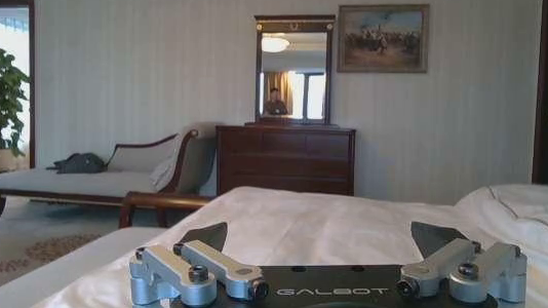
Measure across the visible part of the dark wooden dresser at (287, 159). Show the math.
Real span ~ 107.1 cm
Opposite edges: (217, 158), (353, 160)
Span in the image = sqrt((353 - 217)**2 + (160 - 158)**2) = 136 px
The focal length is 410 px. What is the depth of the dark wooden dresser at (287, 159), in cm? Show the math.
Distance = focal length * real span / span in the image = 410 * 107.1 / 136 = 322.9 cm
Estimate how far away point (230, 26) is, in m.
3.60
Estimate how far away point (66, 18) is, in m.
3.79
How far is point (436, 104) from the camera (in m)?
3.41
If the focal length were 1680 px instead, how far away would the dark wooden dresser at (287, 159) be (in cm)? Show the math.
Distance = focal length * real span / span in the image = 1680 * 107.1 / 136 = 1323.0 cm
